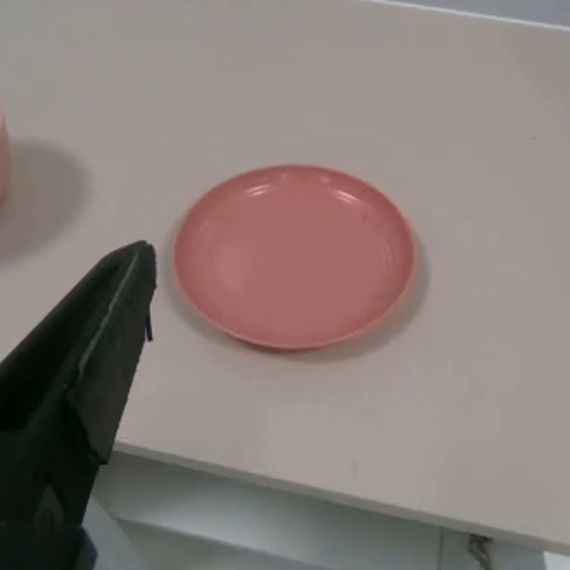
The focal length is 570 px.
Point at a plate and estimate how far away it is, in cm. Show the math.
Pixel: (292, 254)
Endpoints: (171, 257), (417, 257)
Apparent span = 417 − 171 = 246 px
Physical span ≈ 18.2 cm
Depth = focal length × physical span / apparent span = 570 × 18.2 / 246 = 42.2 cm
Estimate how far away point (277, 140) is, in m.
0.56
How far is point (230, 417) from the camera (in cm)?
35.6
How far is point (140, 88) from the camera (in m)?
0.60
